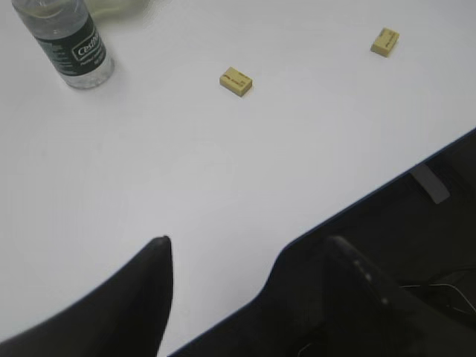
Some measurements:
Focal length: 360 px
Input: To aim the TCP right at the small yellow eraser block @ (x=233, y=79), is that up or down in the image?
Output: up
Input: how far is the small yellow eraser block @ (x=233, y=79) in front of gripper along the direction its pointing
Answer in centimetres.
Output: 31.0
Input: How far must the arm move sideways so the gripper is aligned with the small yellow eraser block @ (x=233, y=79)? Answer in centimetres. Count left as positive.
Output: +0.9
